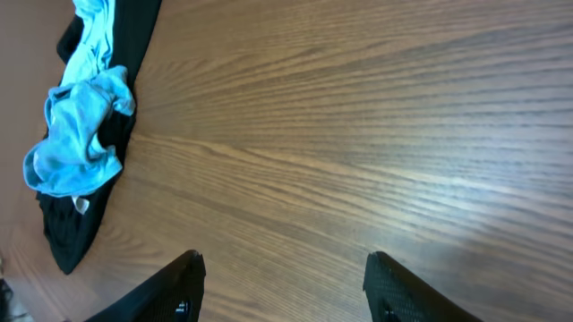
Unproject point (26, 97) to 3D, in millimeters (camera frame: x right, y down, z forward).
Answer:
(-714, -174, 797)

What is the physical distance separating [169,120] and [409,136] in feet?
1.147

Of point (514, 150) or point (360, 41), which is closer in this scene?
point (514, 150)

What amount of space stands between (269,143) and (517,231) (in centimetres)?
23.3

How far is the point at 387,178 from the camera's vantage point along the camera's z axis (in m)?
0.254

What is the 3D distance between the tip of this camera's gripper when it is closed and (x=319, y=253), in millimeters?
196

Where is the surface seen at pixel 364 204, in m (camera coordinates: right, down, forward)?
(0.073, 0.040, 0.262)

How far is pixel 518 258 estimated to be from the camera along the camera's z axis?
0.197 meters

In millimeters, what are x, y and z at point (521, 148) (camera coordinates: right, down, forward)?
(170, -8, 205)

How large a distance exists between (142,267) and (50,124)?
31.2 centimetres

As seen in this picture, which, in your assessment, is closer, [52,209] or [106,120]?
[106,120]

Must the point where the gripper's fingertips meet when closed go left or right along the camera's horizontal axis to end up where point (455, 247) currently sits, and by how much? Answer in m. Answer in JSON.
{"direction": "right", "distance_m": 0.130}

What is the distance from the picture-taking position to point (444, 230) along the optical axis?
224mm

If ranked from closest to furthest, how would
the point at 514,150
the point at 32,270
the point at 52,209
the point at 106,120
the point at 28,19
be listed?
the point at 514,150
the point at 106,120
the point at 52,209
the point at 32,270
the point at 28,19

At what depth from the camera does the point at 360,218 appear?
0.262 m

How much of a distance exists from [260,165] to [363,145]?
12.2 centimetres

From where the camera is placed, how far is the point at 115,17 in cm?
54.5

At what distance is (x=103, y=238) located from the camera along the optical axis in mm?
506

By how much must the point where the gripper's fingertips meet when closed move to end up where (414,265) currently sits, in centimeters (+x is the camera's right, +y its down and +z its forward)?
(10.6, 5.0, 13.7)

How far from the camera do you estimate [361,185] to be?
26.6 centimetres

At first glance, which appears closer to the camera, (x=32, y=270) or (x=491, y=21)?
(x=491, y=21)

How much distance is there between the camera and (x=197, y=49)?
43.5 cm

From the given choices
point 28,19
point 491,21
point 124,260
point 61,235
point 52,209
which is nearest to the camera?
point 491,21

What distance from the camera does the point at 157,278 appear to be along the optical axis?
0.071 m

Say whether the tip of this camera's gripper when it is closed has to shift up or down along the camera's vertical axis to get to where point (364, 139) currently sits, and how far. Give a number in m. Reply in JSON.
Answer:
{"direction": "up", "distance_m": 0.054}

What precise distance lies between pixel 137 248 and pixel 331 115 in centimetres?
36.1

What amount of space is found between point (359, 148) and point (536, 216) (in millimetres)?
136
